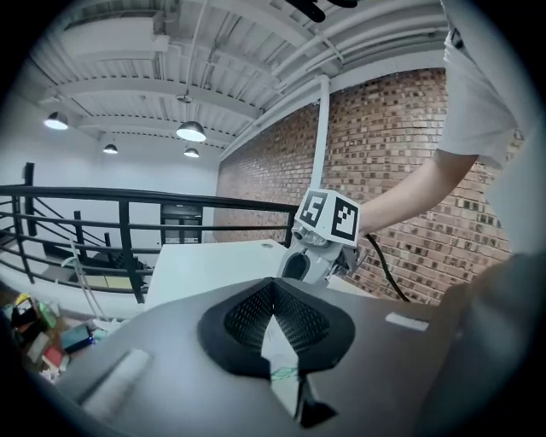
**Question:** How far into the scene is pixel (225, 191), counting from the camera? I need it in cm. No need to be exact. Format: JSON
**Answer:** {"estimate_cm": 432}

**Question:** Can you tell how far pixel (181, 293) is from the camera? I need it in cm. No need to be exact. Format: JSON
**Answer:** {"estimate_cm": 26}

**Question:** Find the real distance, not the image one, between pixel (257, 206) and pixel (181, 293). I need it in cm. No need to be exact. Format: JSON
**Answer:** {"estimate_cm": 87}

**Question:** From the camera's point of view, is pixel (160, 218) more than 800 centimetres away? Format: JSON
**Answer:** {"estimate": false}

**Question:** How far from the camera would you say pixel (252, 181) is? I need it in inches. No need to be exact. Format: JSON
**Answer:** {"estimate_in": 101}

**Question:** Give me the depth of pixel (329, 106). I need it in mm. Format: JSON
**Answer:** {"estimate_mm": 1142}

